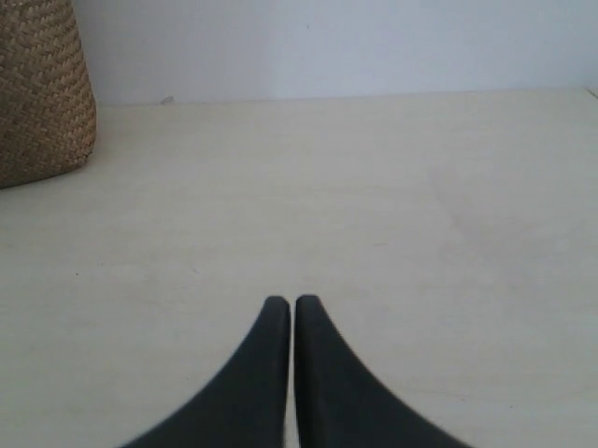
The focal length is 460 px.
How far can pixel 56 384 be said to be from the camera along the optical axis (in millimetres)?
303

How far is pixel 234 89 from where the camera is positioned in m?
0.65

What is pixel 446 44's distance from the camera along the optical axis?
1.979 ft

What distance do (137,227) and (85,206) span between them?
7.4 cm

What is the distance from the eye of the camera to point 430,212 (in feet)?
1.39

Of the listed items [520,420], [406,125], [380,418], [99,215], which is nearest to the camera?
[380,418]

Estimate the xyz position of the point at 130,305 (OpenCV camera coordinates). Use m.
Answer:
(-0.128, 0.077, 0.355)

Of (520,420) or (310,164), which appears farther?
(310,164)

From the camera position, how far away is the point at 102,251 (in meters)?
0.41

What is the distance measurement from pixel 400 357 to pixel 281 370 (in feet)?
0.80

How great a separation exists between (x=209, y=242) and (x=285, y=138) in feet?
0.65

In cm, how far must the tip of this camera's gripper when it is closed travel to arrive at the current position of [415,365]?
20.5

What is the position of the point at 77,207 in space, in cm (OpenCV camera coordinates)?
(-22.2, 0.3, 46.7)

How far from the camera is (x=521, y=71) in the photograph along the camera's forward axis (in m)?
0.62

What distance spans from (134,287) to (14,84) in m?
0.24

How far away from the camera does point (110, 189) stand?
49.2cm

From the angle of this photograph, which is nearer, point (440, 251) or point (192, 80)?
point (440, 251)

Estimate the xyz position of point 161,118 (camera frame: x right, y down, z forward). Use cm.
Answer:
(-18.6, -11.9, 62.9)

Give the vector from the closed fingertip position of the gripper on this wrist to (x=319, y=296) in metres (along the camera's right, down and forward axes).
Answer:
(0.017, 0.037, 0.229)

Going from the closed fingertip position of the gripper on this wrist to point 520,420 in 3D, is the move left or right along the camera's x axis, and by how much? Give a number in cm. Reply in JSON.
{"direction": "right", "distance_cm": 12.7}

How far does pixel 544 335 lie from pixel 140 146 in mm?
468

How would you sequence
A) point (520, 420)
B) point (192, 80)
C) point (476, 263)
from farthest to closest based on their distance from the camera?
1. point (192, 80)
2. point (476, 263)
3. point (520, 420)

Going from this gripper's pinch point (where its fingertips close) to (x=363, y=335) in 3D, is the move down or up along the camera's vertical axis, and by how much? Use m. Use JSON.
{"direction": "down", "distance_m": 0.058}

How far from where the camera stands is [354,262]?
0.38m

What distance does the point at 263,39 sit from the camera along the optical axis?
0.60 metres

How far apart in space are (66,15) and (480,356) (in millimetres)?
497
